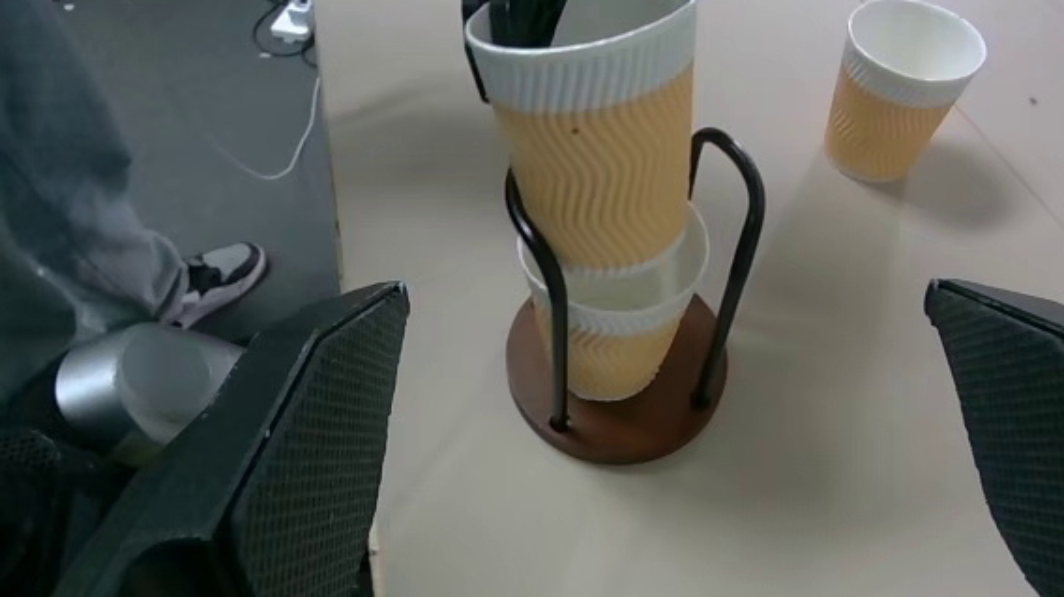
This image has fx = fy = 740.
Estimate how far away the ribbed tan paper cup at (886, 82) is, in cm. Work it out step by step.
Real size ≈ 10.0 cm
Edges: (832, 162), (939, 8)
Size in pixels = √((939 - 832)² + (162 - 8)²) = 188 px
Distance from the camera = focal length × real size / size in pixels = 740 × 10.0 / 188 = 39.4 cm
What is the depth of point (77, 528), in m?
0.369
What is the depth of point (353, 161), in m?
0.431
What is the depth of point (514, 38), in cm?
22.5
